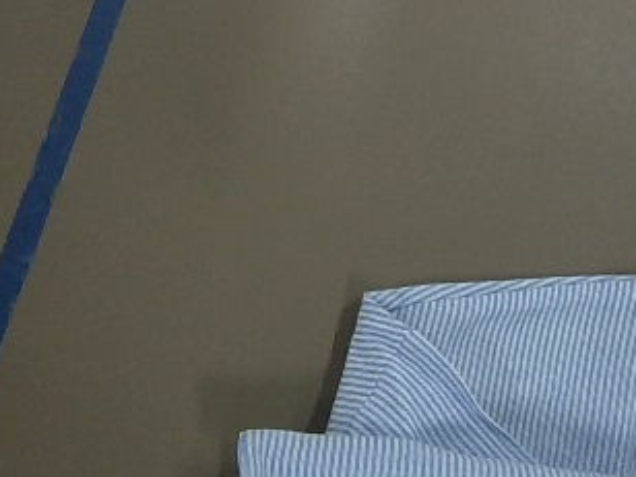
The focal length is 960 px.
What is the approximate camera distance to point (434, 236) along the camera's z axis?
1.123 ft

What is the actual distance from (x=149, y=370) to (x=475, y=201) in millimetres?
128

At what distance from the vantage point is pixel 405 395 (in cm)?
32.8

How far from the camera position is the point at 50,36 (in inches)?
13.20

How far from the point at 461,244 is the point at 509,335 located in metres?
0.04

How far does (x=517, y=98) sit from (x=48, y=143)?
16.8 cm

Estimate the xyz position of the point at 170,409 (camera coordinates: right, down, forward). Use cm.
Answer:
(-4.8, 5.6, 32.2)

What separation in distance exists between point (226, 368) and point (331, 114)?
0.10 m

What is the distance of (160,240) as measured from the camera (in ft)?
1.08

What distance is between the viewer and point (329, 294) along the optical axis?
33.5 cm

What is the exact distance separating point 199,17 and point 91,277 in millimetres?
99

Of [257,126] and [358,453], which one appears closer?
[358,453]

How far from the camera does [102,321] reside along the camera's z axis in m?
0.32

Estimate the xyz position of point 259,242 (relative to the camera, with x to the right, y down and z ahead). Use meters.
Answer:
(-0.020, 0.001, 0.334)

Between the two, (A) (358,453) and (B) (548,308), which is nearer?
(A) (358,453)

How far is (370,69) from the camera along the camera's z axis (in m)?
0.35

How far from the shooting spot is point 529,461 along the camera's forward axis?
339 millimetres

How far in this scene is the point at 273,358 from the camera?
329 millimetres

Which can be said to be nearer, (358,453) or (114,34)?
(358,453)

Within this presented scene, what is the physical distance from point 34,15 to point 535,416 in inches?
8.83

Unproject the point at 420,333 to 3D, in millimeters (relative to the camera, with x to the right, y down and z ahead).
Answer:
(36, 33, 334)
